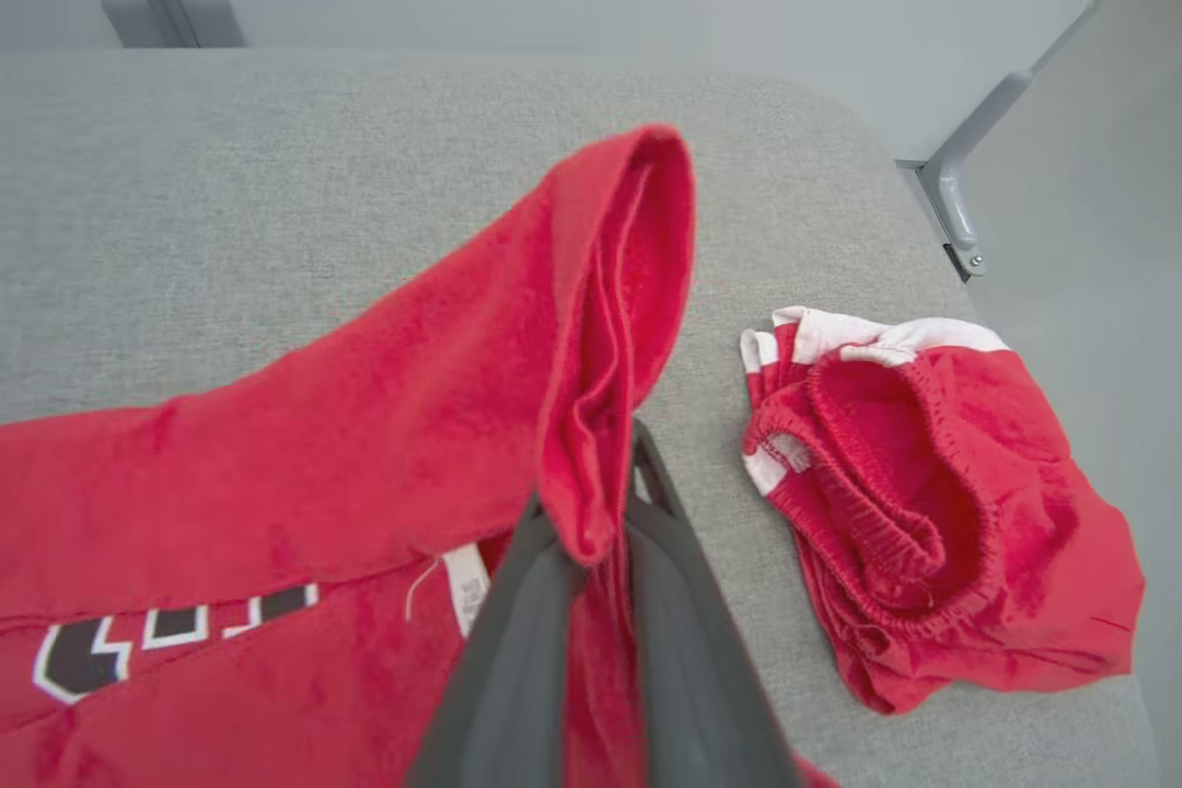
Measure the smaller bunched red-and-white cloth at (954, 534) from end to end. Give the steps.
True size ≈ 15.7 cm
Edges: (856, 318), (1025, 691)
Size in the image = sqrt((1025 - 856)^2 + (691 - 318)^2) = 409 px
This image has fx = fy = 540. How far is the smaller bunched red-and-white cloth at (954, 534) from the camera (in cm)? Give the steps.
Distance = focal length * true size / size in the image = 540 * 15.7 / 409 = 20.7 cm
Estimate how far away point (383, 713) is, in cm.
14.7
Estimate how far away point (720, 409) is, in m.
0.23
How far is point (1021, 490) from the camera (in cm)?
20.5
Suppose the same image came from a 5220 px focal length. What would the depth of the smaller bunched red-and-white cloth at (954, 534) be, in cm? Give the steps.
Distance = focal length * true size / size in the image = 5220 * 15.7 / 409 = 200.4 cm
